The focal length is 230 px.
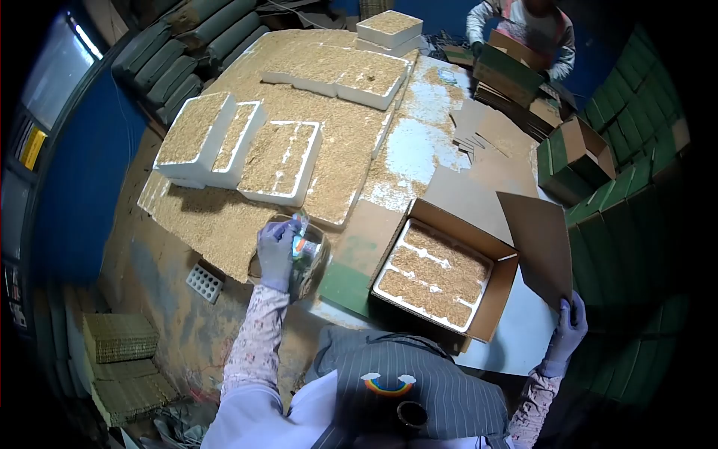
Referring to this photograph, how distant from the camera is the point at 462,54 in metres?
1.337

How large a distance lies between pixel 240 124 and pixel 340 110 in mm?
333

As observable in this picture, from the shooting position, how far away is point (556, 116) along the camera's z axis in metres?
0.595

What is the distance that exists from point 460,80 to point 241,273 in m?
1.137

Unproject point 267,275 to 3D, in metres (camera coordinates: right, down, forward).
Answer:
(-0.143, 0.094, 0.376)

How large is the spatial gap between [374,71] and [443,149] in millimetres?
357

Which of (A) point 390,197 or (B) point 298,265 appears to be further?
(A) point 390,197

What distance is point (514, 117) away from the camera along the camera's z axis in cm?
68.0

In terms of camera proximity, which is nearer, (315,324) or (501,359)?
(501,359)

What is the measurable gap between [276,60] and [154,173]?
713mm

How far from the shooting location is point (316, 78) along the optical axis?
67.2 centimetres

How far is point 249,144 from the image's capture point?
0.576 meters

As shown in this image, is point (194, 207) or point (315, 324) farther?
point (315, 324)

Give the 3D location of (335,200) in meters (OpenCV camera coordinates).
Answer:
(-0.036, -0.054, 0.613)

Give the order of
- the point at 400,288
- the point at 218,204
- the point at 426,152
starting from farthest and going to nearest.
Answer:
the point at 426,152 → the point at 218,204 → the point at 400,288

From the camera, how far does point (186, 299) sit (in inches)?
56.17

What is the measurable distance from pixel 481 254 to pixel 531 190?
0.410 m

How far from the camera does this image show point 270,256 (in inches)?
15.24

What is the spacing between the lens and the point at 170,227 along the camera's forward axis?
0.629m

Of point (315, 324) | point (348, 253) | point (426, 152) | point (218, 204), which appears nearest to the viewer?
point (348, 253)

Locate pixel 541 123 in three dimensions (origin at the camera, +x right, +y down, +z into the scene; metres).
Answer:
(0.772, -0.389, 0.614)

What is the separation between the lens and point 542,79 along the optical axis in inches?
20.39

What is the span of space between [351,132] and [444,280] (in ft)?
1.644
